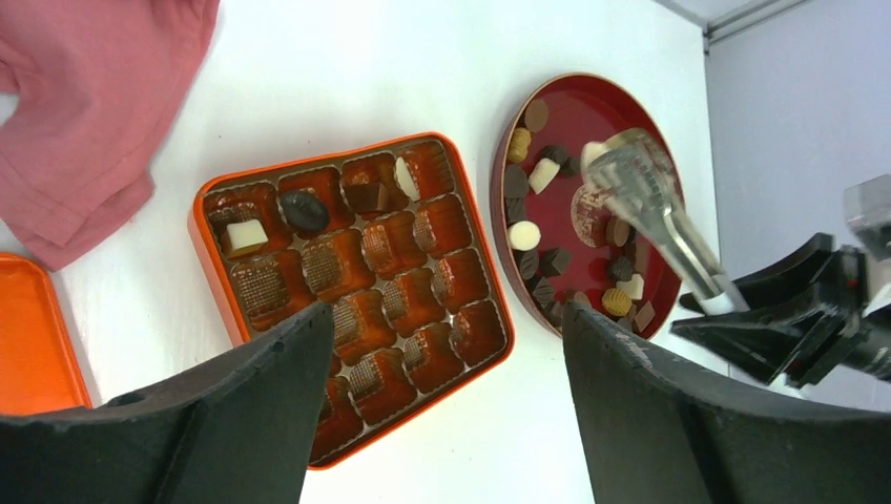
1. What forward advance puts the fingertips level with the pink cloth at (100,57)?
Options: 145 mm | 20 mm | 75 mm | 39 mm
145 mm
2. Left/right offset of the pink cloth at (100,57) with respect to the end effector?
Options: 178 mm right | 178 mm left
178 mm left
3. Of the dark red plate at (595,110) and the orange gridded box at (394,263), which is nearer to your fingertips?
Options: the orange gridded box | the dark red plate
the orange gridded box
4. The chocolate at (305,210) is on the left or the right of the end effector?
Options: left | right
left
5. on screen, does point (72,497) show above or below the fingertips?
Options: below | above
below
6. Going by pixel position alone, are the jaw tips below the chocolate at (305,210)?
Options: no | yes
yes
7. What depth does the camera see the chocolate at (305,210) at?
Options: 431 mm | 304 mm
304 mm
